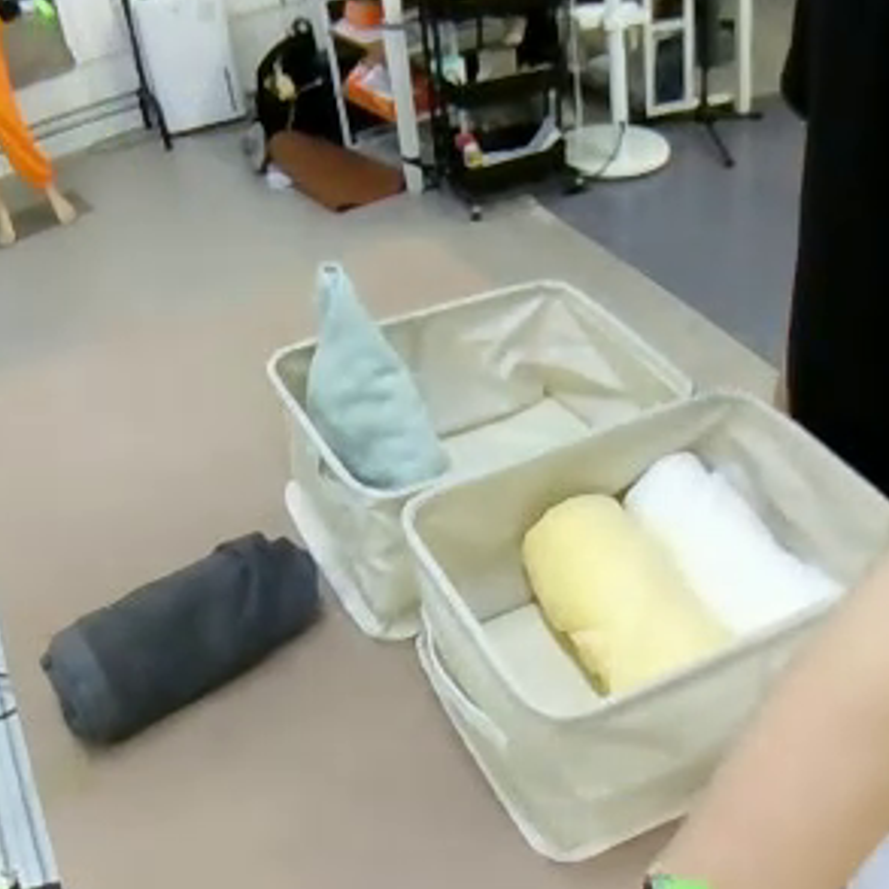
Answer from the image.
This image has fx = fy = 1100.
1. Width across the dark grey towel at (144, 656), please. Report lengths in inches.
About 3.3 inches.
2. Please estimate the real-world length of the dark grey towel at (144, 656), taking its longest visible dimension. Report lengths in inches.
About 8.3 inches.
3. What distance separates the dark grey towel at (144, 656) from the camera, in inches?
About 29.6 inches.
